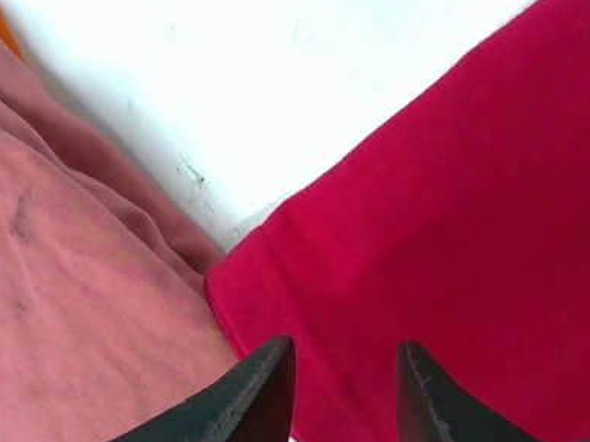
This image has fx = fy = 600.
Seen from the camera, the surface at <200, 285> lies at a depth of 20 cm.
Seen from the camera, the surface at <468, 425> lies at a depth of 8 cm.
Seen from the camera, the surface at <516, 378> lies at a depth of 18 cm.
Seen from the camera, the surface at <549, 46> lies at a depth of 16 cm.
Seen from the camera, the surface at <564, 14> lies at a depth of 15 cm.
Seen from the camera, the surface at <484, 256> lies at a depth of 17 cm.
